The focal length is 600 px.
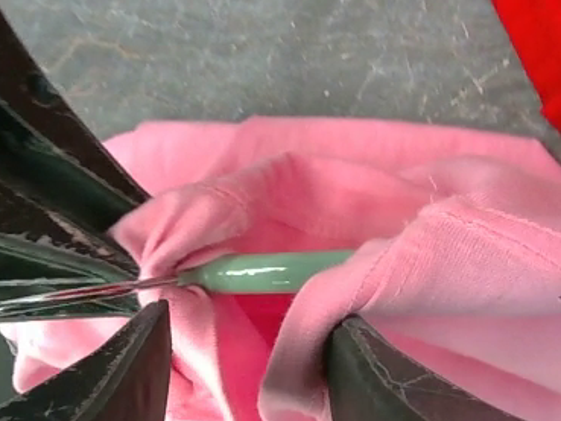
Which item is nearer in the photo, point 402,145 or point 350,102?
point 402,145

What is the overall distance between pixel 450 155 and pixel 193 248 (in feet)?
0.709

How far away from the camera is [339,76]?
1.324 feet

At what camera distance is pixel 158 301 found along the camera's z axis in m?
0.153

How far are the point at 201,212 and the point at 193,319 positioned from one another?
30mm

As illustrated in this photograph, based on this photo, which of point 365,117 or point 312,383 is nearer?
point 312,383

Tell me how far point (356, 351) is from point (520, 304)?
0.178 ft

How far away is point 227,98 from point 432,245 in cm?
32.1

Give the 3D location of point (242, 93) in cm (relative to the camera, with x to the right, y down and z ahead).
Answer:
(-2.8, -8.3, 43.3)

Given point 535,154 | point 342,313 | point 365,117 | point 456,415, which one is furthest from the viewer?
point 365,117

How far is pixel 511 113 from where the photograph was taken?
35.1 centimetres

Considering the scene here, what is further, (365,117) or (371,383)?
(365,117)

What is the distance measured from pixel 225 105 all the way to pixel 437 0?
0.514ft

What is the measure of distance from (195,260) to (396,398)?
0.092 metres

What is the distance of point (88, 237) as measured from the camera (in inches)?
6.21

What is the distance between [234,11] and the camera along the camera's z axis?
1.491ft

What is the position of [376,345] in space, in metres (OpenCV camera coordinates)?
(0.018, 0.026, 0.113)

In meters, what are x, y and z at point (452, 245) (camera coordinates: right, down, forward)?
(0.039, 0.008, 0.138)

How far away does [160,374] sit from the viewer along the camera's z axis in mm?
128

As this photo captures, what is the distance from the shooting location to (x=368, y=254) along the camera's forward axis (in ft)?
0.462

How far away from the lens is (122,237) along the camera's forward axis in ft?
0.535

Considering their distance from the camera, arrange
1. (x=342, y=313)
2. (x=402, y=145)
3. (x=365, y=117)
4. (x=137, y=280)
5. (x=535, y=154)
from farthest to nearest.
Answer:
(x=365, y=117) → (x=402, y=145) → (x=535, y=154) → (x=137, y=280) → (x=342, y=313)

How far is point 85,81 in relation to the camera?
0.502 m
